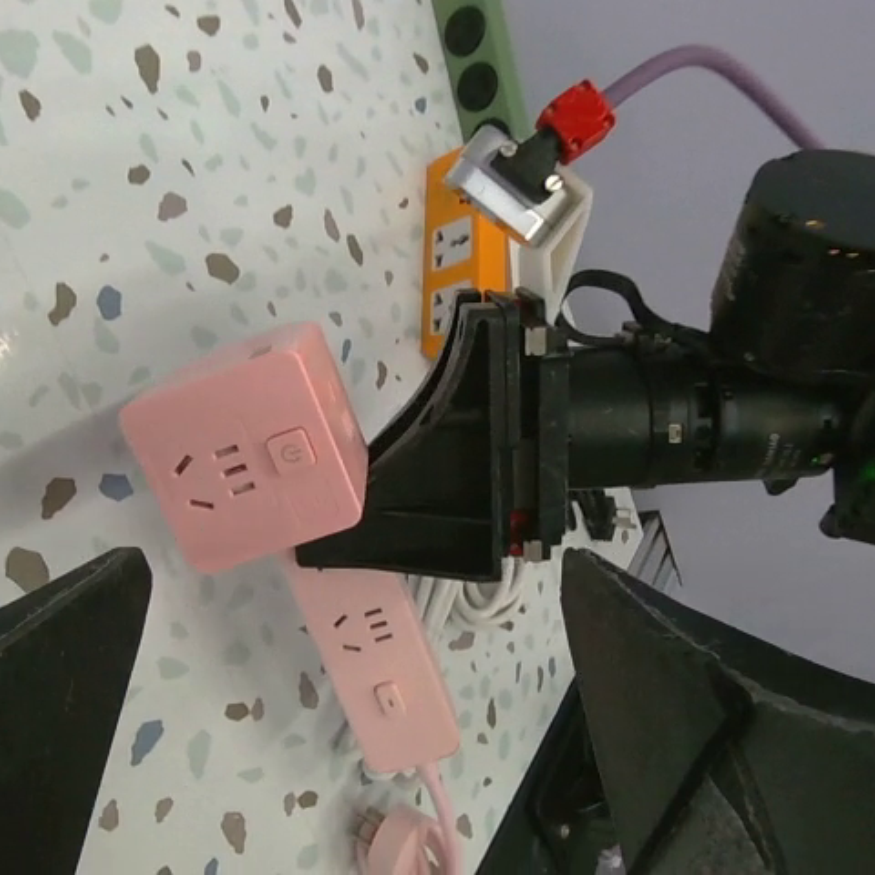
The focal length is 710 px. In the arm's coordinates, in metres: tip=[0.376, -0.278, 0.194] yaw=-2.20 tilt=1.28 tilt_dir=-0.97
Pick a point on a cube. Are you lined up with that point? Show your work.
Cube: at (243, 465)
Where the gripper would land if it went straight down: (5, 597)
Error right in the picture: about 0.018 m
Error up in the picture: about 0.034 m
Picture right, in the arm's axes = (cos(yaw), sin(yaw)) = (cos(-2.20), sin(-2.20)) = (-0.589, -0.808)
Picture up, in the arm's axes = (-sin(yaw), cos(yaw)) = (0.808, -0.589)
Move = error right * picture right + error up * picture up = 0.018 * (-0.589, -0.808) + 0.034 * (0.808, -0.589) = (0.017, -0.035) m
New position = tip + move = (0.376, -0.278) + (0.017, -0.035) = (0.393, -0.313) m
Length of the move = sqrt(0.017^2 + (-0.035)^2) = 0.039 m
Lined up (within 0.02 m)? 0.039 >= 0.02, so no
